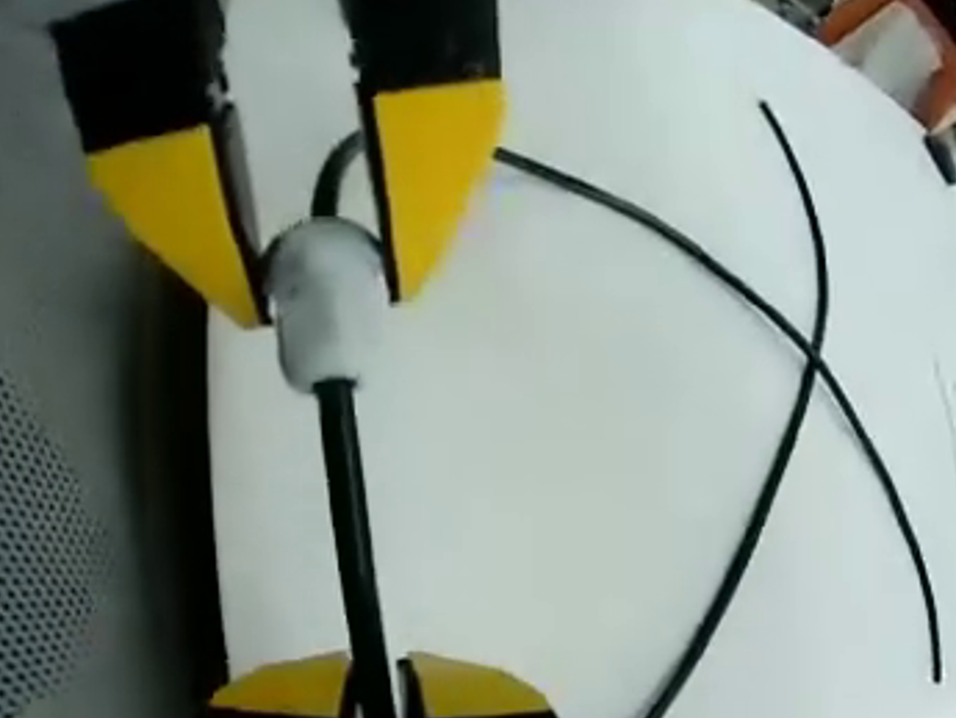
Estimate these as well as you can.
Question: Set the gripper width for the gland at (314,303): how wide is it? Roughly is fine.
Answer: 2 cm

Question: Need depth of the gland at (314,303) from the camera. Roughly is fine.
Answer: 10 cm

